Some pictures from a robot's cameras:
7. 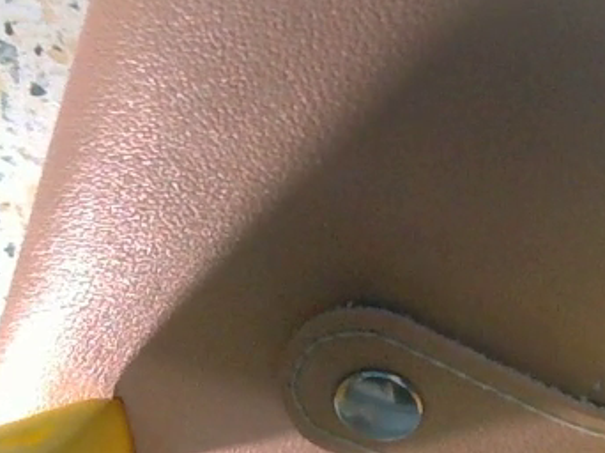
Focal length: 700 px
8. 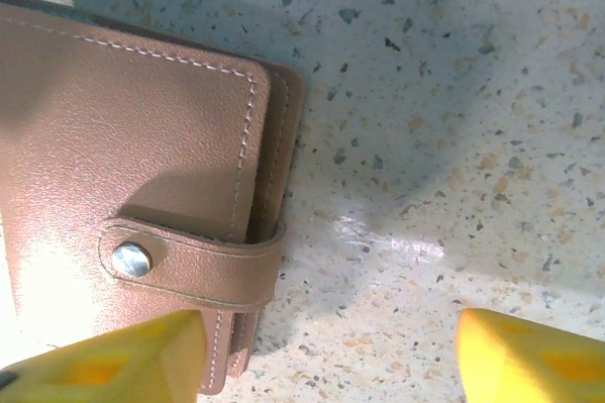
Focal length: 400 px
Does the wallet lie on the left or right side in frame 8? Left
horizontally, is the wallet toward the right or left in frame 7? Right
